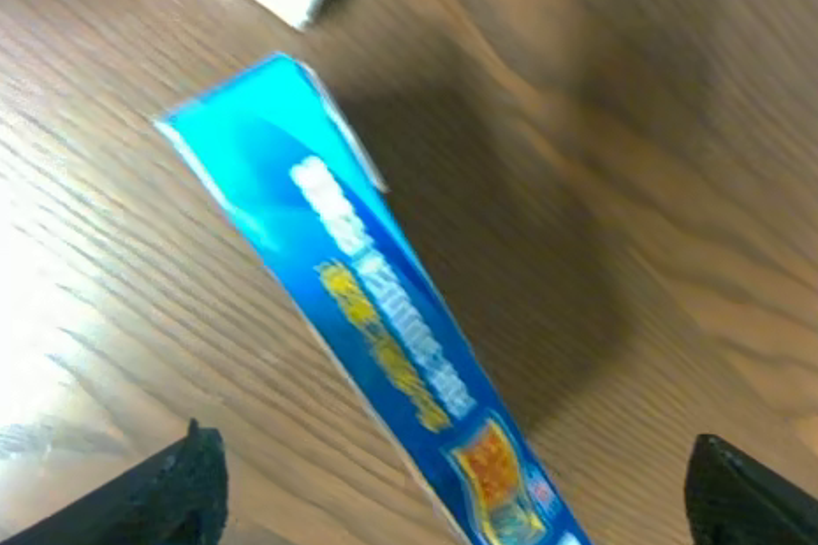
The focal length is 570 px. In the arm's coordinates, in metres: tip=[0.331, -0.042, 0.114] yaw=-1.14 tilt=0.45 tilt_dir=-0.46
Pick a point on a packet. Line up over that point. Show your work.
Packet: at (262, 139)
Where the gripper would land: (416, 427)
Error right in the image ≈ -0.027 m
Error up in the image ≈ 0.056 m
Image right, in the arm's axes = (cos(yaw), sin(yaw)) = (cos(-1.14), sin(-1.14)) = (0.418, -0.909)
Image up, in the arm's axes = (-sin(yaw), cos(yaw)) = (0.909, 0.418)
Move = error right × image right + error up × image up = -0.027 × (0.418, -0.909) + 0.056 × (0.909, 0.418) = (0.040, 0.048) m
Goal = tip + move = (0.331, -0.042) + (0.040, 0.048) = (0.371, 0.006) m
Length of the move = √(0.040² + 0.048²) = 0.062 m
Lined up to begin with (within 0.02 m)? 0.062 ≥ 0.02, so no
